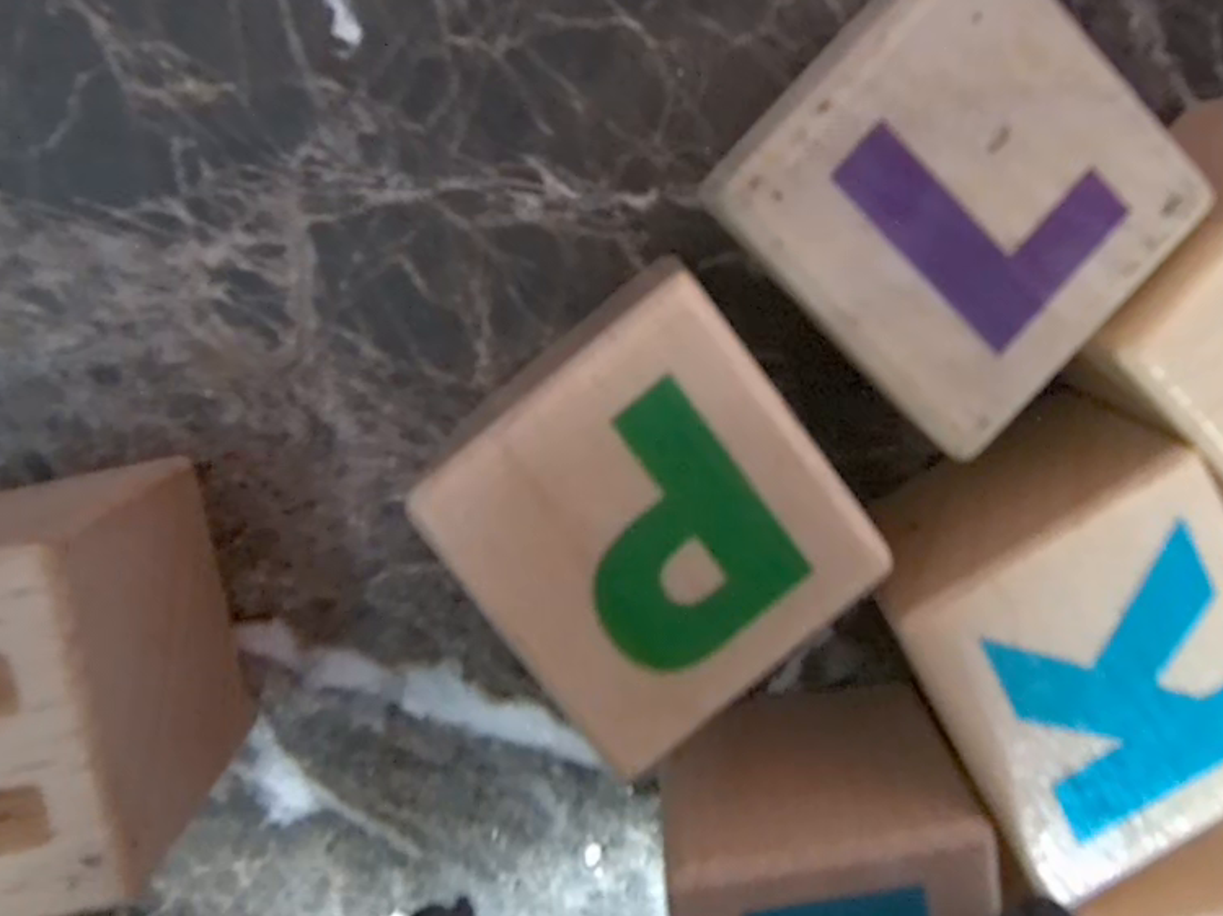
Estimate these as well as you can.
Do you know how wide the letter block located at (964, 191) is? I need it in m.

Maybe 0.030 meters.

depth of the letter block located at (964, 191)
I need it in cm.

Somewhere near 8.7 centimeters.

